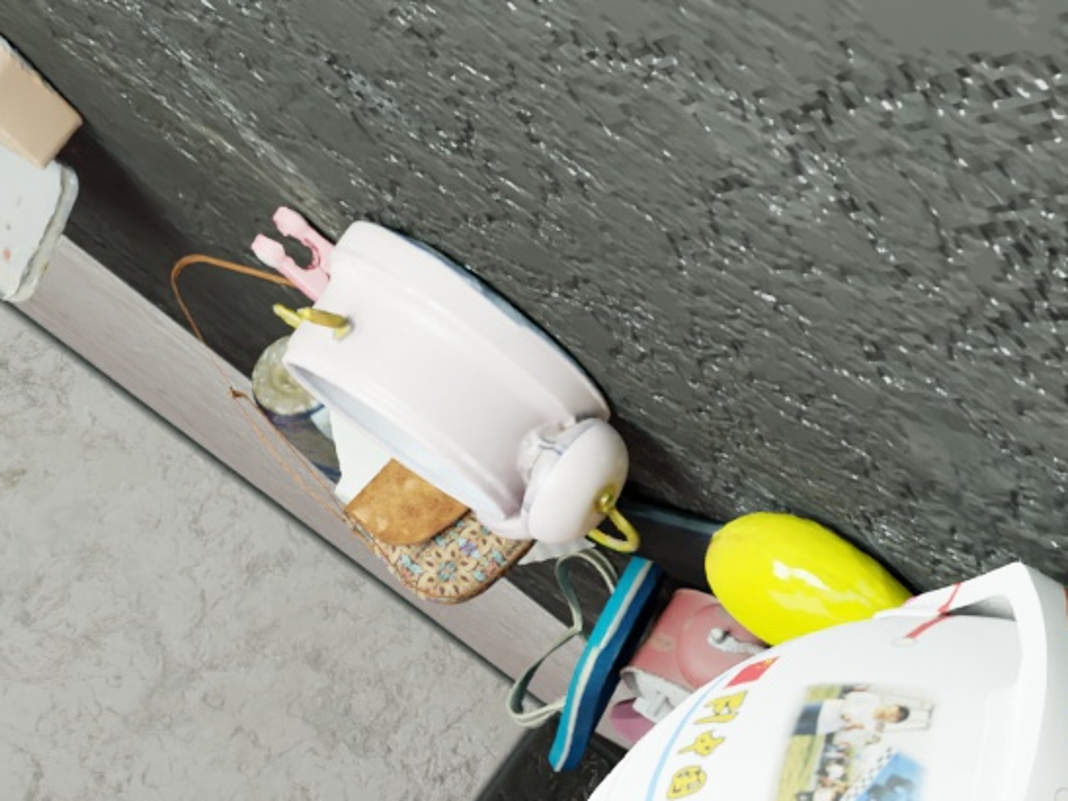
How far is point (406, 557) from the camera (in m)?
0.737
